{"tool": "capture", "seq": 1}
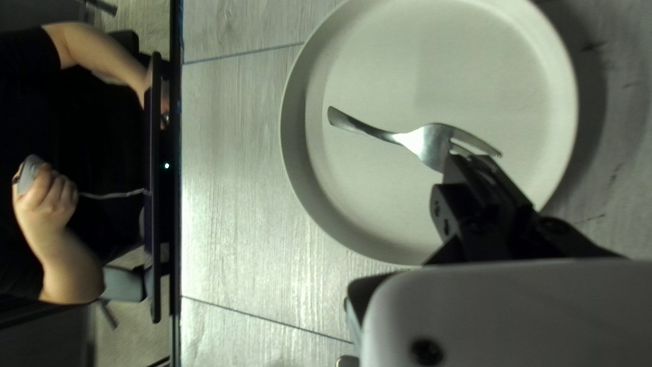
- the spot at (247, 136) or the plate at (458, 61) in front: The plate at (458, 61)
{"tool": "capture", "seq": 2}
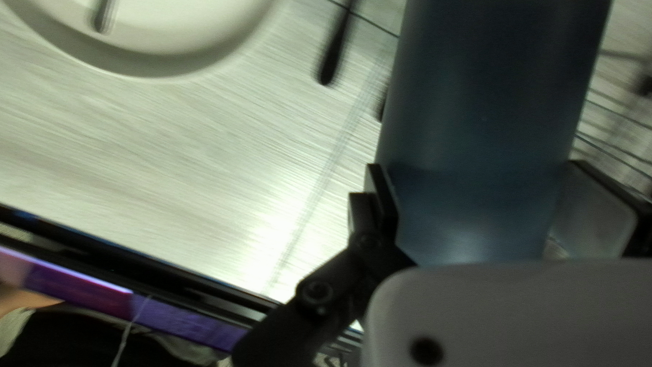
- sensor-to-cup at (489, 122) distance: 12.5 cm
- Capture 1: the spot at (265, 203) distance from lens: 40.6 cm
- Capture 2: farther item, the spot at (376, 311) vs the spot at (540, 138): The spot at (540, 138)
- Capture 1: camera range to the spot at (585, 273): 8.2 cm
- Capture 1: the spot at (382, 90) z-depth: 33.8 cm
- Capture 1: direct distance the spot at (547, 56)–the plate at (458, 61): 6.5 cm
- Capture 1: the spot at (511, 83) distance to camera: 28.6 cm
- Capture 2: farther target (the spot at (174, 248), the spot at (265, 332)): The spot at (174, 248)
